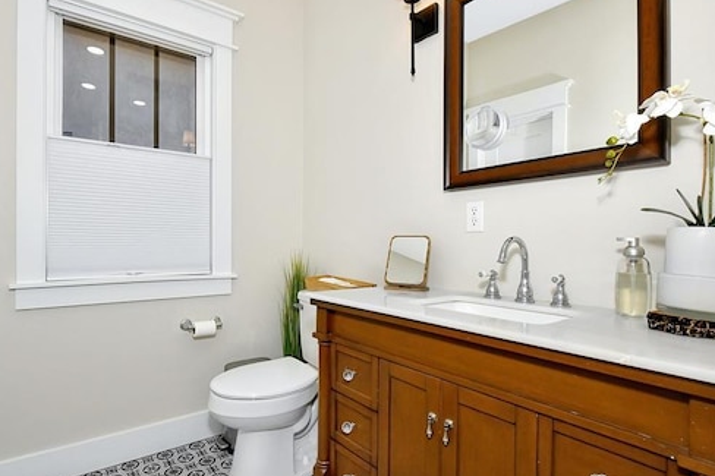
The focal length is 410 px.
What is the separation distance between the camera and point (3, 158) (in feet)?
5.11

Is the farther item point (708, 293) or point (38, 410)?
point (38, 410)

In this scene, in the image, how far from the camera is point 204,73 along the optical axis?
217cm

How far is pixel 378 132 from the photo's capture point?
198 centimetres

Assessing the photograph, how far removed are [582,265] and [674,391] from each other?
66 cm

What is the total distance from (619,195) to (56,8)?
7.45 ft

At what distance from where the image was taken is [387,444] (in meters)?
1.17

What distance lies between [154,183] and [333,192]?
0.92 meters

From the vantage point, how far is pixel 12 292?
1.58 m

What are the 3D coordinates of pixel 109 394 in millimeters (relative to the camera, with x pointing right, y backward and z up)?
(-1167, -1826, -735)

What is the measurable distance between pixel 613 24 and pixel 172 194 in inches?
74.1

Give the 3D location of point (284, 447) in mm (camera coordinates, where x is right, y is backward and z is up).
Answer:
(-321, -1754, -913)

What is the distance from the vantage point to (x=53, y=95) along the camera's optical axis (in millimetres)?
1715

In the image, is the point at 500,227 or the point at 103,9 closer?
the point at 500,227

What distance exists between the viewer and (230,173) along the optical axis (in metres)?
2.20

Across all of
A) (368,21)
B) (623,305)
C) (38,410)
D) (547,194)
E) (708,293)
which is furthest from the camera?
(368,21)

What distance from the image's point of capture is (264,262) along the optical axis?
235 cm

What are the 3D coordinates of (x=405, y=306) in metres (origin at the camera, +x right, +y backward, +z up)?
(0.13, -1.20, -0.20)

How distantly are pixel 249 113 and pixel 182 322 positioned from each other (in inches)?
47.2

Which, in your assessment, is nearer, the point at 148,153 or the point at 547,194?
the point at 547,194

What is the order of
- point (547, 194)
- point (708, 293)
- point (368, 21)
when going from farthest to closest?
point (368, 21), point (547, 194), point (708, 293)

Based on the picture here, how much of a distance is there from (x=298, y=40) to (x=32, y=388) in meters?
2.26

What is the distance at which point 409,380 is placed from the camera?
111 centimetres
